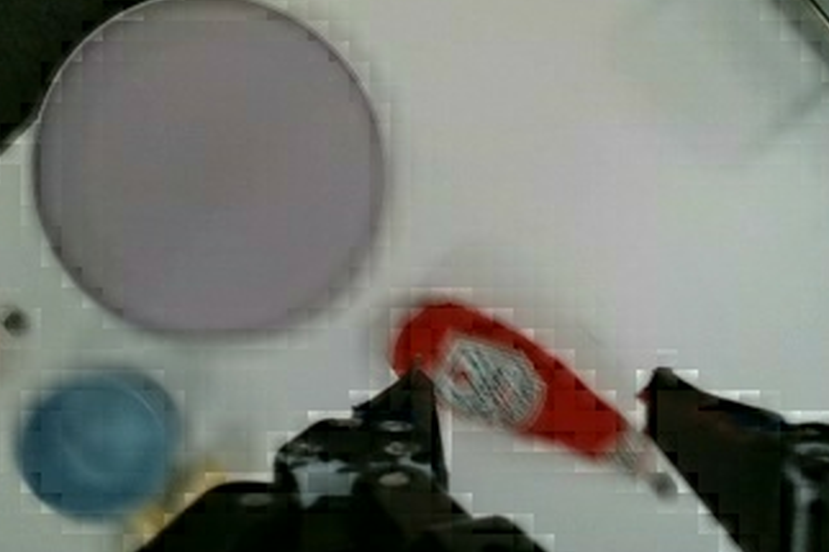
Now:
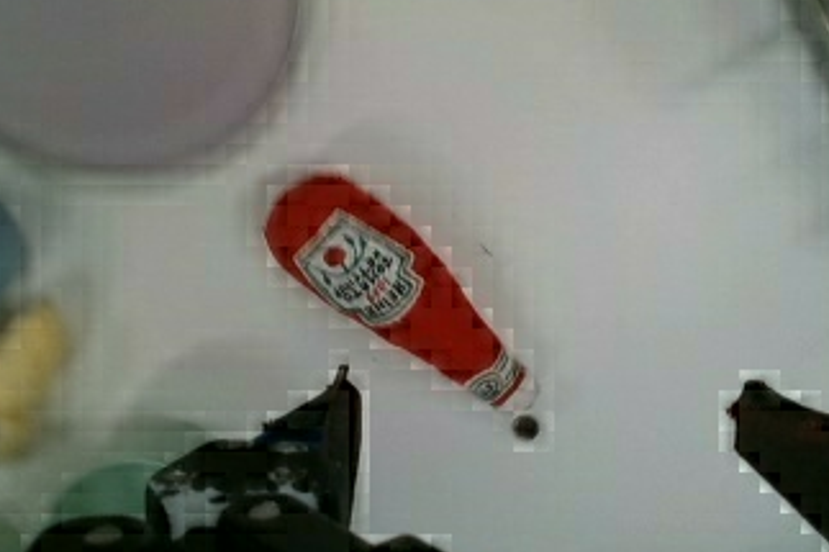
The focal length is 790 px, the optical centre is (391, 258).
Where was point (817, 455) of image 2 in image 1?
on the gripper
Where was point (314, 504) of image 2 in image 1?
on the gripper
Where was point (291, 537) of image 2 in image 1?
on the gripper
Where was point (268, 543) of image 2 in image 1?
on the gripper
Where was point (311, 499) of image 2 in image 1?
on the gripper
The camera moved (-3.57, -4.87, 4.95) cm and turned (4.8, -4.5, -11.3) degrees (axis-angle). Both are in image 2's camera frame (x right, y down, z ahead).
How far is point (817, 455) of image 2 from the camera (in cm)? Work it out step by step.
Same point in image 1: it moves with the camera, so can't triangulate
Depth ≈ 14.0 cm
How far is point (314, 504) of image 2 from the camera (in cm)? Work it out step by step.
Same point in image 1: it moves with the camera, so can't triangulate
Depth ≈ 10.8 cm
